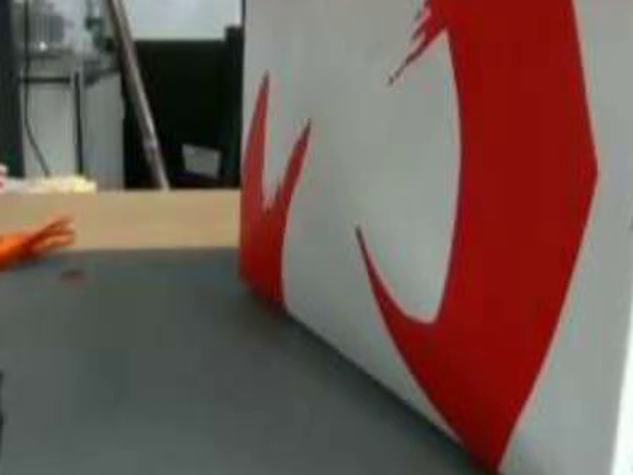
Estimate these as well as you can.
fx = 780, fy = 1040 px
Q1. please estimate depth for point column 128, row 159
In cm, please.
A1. Approx. 277.2 centimeters

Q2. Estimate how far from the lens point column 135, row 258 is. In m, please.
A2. Approx. 0.544 meters

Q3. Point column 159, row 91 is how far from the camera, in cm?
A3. Approx. 286.0 centimeters

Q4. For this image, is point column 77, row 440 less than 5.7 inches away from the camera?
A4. No

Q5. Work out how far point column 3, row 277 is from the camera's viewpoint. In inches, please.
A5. Approx. 19.3 inches

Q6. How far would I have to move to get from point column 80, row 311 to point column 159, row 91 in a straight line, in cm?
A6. Approx. 250.6 centimeters

